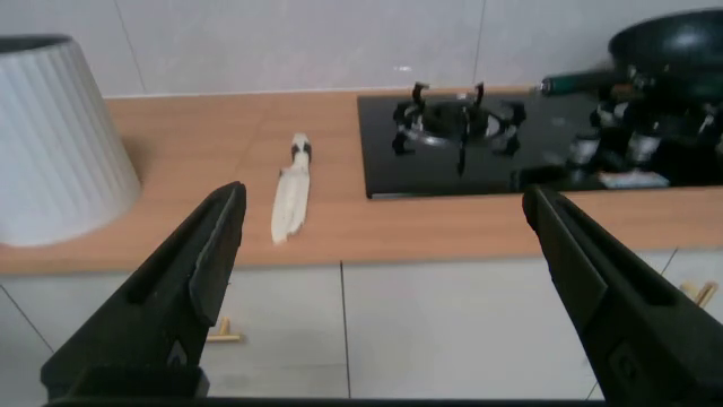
- Given the point at (163, 315) and the point at (307, 79), return the one closer to the camera. Answer in a sentence.
- The point at (163, 315) is closest.
- please estimate depth for the point at (437, 256)
I need it in cm. No need to be exact. Tell me briefly.
- Approximately 41 cm.
- The point at (513, 28) vs the point at (235, 339), which is nearer the lens? Answer in a sentence.
- The point at (235, 339) is the nearer one.
- which is nearer, the point at (260, 224) or the point at (690, 20)
Answer in a sentence.
- The point at (260, 224) is closer to the camera.
